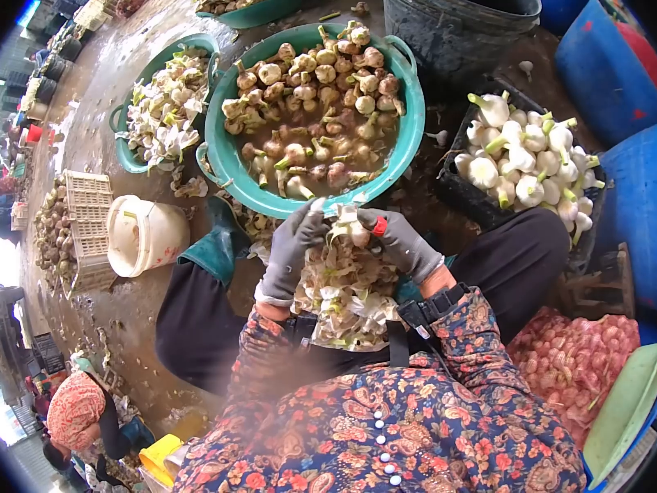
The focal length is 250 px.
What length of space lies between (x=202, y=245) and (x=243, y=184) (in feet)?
0.595

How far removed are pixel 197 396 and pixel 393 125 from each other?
49.25 inches

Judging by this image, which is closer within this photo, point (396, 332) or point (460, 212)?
point (396, 332)

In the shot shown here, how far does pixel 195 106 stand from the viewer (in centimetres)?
54.7

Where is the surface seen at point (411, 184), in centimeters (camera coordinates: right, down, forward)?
(21.9, -16.5, 63.0)

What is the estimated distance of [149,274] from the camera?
83.0 cm

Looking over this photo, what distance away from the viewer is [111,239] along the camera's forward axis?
24.40 inches

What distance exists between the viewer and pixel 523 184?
379 mm

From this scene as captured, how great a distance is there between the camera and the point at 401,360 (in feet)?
1.115

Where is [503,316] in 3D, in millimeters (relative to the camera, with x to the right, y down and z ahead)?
(265, 104, 302)

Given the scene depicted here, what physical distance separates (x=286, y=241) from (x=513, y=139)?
0.471 meters

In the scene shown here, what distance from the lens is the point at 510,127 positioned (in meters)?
0.369

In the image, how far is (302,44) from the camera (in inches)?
20.77

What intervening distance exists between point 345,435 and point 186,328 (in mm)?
333

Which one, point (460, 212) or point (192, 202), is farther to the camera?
point (192, 202)

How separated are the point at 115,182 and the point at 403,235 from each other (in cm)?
128.7

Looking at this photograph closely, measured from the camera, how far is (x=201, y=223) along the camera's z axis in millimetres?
766

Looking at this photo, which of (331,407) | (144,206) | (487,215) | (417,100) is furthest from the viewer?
(144,206)

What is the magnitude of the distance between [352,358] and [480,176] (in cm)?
42.3

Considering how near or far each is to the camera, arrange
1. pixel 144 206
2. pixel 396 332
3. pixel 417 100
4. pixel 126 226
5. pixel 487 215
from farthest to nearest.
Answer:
pixel 126 226 > pixel 144 206 > pixel 487 215 > pixel 417 100 > pixel 396 332

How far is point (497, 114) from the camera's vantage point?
14.91 inches

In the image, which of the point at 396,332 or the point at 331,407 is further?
the point at 396,332

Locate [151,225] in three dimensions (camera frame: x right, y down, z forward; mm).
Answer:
(-514, -63, 600)
